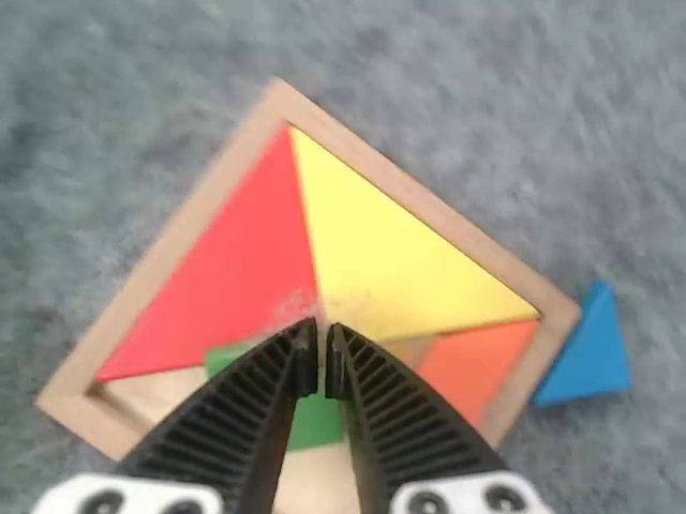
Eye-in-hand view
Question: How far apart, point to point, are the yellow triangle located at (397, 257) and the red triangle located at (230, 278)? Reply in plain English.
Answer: The direct distance between the yellow triangle located at (397, 257) and the red triangle located at (230, 278) works out to 5.3 centimetres.

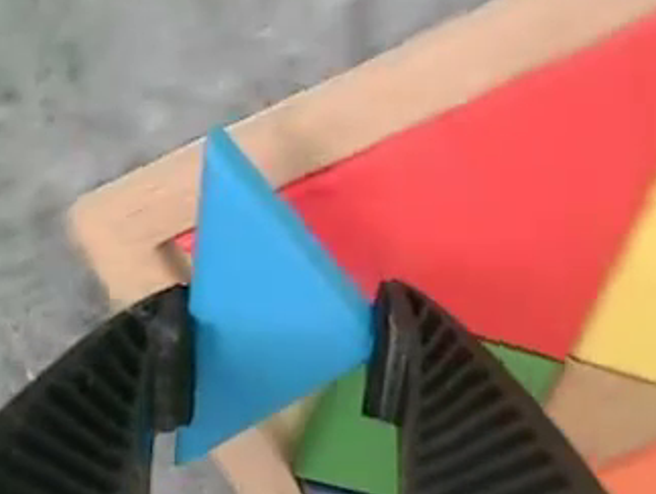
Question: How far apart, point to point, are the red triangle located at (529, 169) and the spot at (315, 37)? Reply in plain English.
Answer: The direct distance between the red triangle located at (529, 169) and the spot at (315, 37) works out to 4.3 centimetres.

